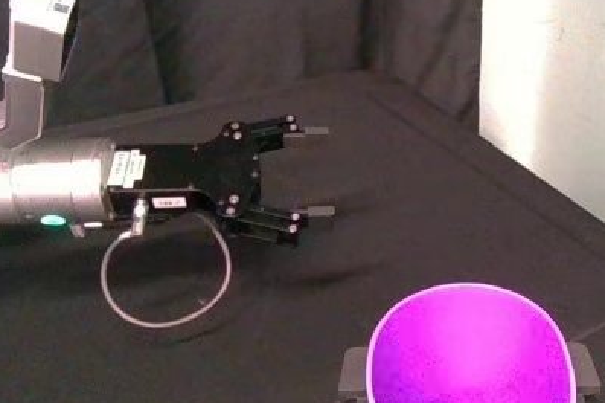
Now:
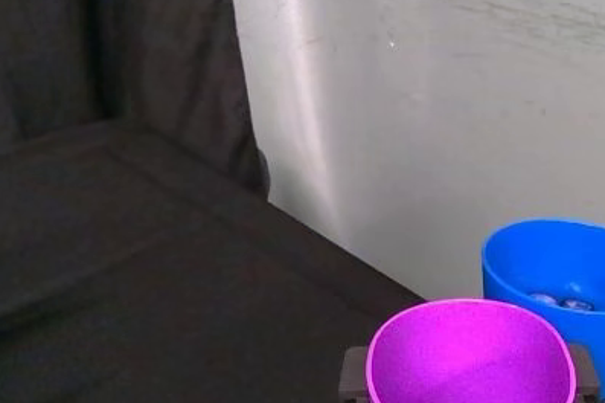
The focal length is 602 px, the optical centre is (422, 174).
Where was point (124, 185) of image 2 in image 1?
[386, 123]
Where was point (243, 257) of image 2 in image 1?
[487, 193]
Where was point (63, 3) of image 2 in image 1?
out of view
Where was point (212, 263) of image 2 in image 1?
[462, 194]
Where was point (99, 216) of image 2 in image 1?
[369, 143]
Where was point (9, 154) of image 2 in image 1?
[295, 87]
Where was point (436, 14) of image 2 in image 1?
out of view
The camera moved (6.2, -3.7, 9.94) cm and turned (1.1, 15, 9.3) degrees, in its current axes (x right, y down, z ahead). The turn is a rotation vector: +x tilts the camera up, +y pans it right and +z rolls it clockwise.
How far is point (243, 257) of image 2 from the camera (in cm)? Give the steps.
Same point in image 1: (487, 193)
Lens distortion: small
Without the rotation = (487, 193) rotated by (-1.1, -15, -9.3) degrees = (332, 207)
Shift in x = 332 − 243 = 89 px
Pixels from centre = 332 − 422 = -90 px
Depth = (focal length × move right − pixels from centre × move ahead) ÷ shift = (602 × 6.2 − (-90) × 9.94) ÷ 89 = (3732.4 − (-894.6)) ÷ 89 = 4627 ÷ 89 = 52.0 cm
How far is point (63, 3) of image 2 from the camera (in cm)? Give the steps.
Same point in image 1: out of view, so can't triangulate
Depth by eye ≈ 69.7 cm
